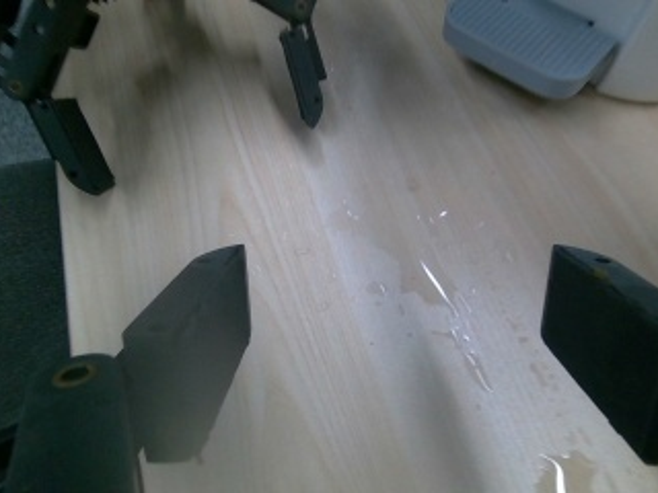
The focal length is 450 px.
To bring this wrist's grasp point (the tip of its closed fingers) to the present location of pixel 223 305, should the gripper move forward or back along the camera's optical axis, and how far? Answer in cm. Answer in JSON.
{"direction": "back", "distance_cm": 2.5}

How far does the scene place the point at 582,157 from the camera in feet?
0.623

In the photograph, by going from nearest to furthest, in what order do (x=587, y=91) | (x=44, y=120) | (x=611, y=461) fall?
1. (x=611, y=461)
2. (x=44, y=120)
3. (x=587, y=91)

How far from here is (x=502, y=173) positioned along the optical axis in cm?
19.1

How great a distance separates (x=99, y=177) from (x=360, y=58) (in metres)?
0.135

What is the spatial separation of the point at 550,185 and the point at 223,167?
5.69 inches

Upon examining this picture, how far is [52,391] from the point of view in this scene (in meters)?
0.063

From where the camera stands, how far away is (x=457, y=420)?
0.154 metres

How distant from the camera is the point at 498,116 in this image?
0.666 ft

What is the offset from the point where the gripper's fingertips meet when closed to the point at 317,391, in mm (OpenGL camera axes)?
(-20, -46, -51)

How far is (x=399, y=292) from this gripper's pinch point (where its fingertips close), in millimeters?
65

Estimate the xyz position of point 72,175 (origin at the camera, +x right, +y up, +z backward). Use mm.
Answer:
(-106, 29, -191)

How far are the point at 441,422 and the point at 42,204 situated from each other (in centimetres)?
27.3

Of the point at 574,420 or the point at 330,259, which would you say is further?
the point at 330,259

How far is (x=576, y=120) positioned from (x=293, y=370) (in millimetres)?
167

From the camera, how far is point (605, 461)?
0.470ft

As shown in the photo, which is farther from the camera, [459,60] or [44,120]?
[459,60]

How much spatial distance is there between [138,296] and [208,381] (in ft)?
0.392

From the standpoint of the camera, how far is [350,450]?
154 mm

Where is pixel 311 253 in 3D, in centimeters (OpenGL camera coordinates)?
(-0.7, -0.3, -18.5)

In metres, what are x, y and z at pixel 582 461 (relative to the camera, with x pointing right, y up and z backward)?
(0.086, -0.072, -0.144)

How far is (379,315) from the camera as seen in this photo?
17.1 centimetres

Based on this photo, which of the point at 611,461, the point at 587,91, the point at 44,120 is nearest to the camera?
the point at 611,461

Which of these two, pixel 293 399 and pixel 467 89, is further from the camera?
pixel 467 89

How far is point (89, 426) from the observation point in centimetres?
5.6

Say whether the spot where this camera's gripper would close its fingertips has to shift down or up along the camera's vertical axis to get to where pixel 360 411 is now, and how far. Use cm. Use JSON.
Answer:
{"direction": "down", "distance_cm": 5.3}
